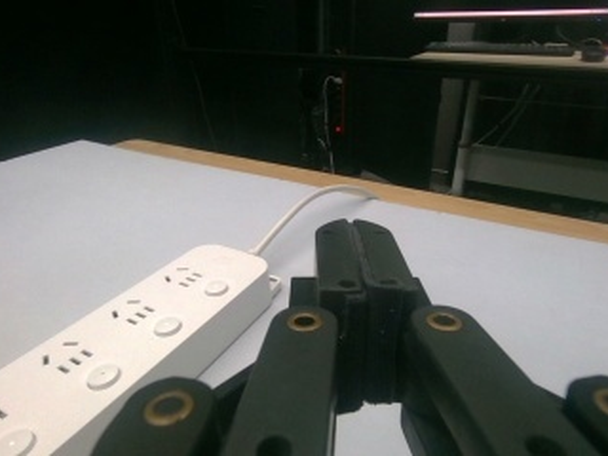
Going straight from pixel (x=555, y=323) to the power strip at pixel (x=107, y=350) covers 29 cm.
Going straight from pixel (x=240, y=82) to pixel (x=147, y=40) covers 40 cm.
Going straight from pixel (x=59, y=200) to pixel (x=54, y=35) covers 79 cm.
